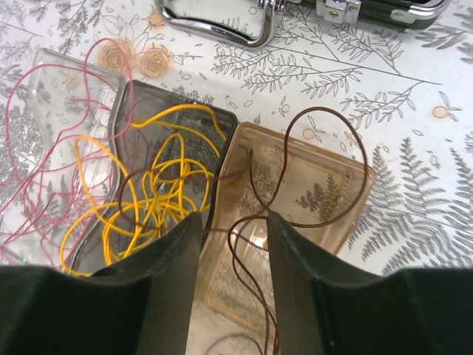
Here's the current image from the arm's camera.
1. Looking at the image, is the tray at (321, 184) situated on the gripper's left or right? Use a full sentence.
Relative to the end effector, the tray at (321, 184) falls on the right.
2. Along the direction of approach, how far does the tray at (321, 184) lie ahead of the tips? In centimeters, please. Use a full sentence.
Measured along the approach axis, the fingertips are short of the tray at (321, 184) by 5.8 centimeters.
